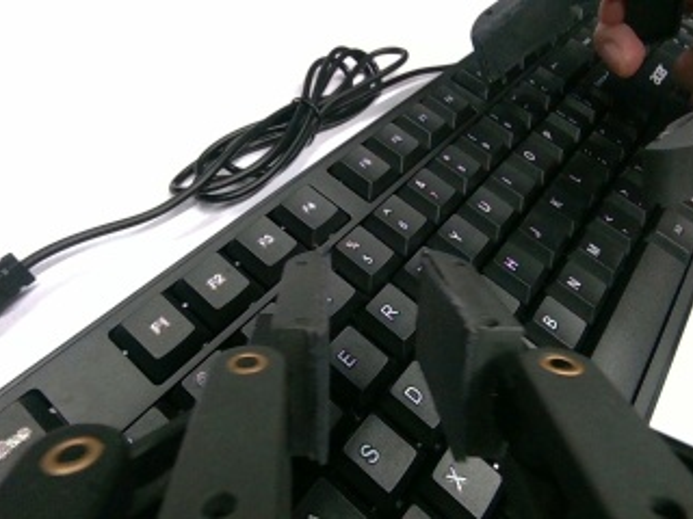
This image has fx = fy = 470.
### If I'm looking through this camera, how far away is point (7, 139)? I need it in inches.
6.6 in.

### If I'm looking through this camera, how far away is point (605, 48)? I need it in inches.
7.2 in.

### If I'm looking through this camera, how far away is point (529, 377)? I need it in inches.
2.6 in.

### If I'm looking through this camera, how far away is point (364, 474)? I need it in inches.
4.2 in.

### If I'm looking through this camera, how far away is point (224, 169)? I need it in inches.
7.0 in.

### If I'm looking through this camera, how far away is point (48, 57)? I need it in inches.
7.8 in.

